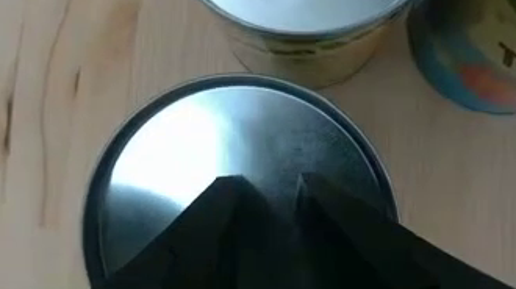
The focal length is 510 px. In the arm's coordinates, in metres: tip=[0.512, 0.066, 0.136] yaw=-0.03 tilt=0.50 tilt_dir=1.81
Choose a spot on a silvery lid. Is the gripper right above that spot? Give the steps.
Silvery lid: at (238, 125)
Spot straight below the gripper: (267, 198)
Offset right in the picture ~ -0.005 m
Offset up in the picture ~ 0.015 m
Picture right, in the arm's axes = (cos(yaw), sin(yaw)) = (cos(-0.03), sin(-0.03)) = (1.000, -0.030)
Picture up, in the arm's axes = (-sin(yaw), cos(yaw)) = (0.030, 1.000)
Move = offset right * picture right + offset up * picture up = -0.005 * (1.000, -0.030) + 0.015 * (0.030, 1.000) = (-0.005, 0.015) m
New position = tip + move = (0.512, 0.066) + (-0.005, 0.015) = (0.507, 0.081) m
Length of the move = sqrt((-0.005)**2 + 0.015**2) = 0.016 m
Lined up (within 0.02 m)? 0.016 < 0.02, so yes
